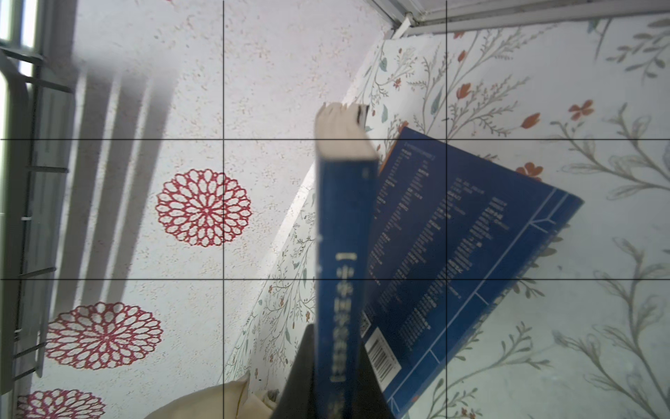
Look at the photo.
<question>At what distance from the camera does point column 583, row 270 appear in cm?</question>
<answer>13cm.</answer>
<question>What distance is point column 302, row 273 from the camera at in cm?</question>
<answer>41cm.</answer>
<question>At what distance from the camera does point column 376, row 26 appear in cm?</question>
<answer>42cm.</answer>
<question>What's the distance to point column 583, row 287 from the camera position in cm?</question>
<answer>13cm.</answer>
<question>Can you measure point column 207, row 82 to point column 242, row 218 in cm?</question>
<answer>25cm.</answer>
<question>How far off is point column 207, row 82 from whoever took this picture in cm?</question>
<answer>38cm.</answer>
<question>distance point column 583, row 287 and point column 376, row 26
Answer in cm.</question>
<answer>45cm.</answer>
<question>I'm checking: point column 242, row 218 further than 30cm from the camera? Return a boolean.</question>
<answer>True</answer>
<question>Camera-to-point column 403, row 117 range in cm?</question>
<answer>29cm.</answer>
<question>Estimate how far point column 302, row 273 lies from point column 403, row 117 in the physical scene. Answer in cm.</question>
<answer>28cm.</answer>
